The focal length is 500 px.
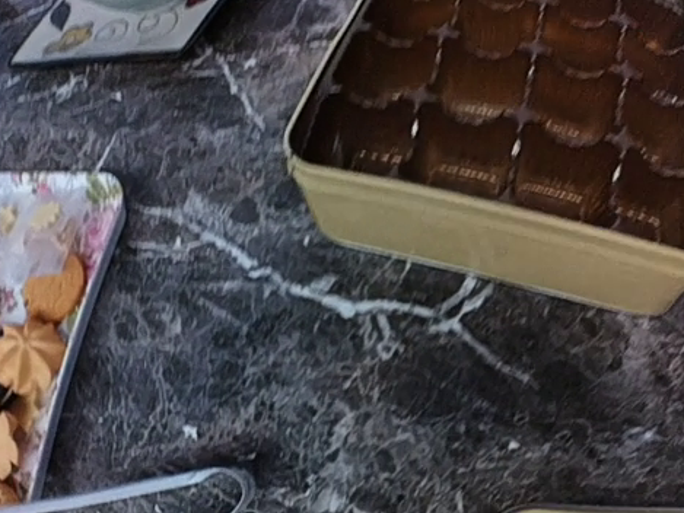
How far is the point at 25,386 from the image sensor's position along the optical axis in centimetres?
21.0

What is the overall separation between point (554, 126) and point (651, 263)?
70mm

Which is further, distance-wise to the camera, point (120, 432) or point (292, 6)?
point (292, 6)

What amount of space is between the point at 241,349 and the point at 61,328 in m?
0.11

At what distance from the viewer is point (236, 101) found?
0.958ft

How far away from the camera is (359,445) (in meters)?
0.19

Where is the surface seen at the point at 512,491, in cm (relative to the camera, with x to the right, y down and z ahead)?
(6.7, 9.3, 17.4)

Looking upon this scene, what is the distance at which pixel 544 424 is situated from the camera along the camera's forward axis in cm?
18.4

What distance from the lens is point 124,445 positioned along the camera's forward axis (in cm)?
20.8

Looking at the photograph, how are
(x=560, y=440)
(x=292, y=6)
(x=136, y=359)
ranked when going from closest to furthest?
(x=560, y=440) → (x=136, y=359) → (x=292, y=6)

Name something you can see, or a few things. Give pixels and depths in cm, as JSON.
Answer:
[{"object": "tin", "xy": [506, 114], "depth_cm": 18.7}]

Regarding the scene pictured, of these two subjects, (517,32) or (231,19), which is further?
(231,19)

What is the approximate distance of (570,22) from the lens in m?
0.22

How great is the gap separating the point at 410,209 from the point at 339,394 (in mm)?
82

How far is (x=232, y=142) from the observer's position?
0.911ft

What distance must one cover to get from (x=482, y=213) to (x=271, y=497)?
0.14 meters

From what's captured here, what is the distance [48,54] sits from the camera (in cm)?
34.6

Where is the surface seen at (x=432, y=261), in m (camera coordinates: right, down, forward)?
(0.041, 0.002, 0.222)
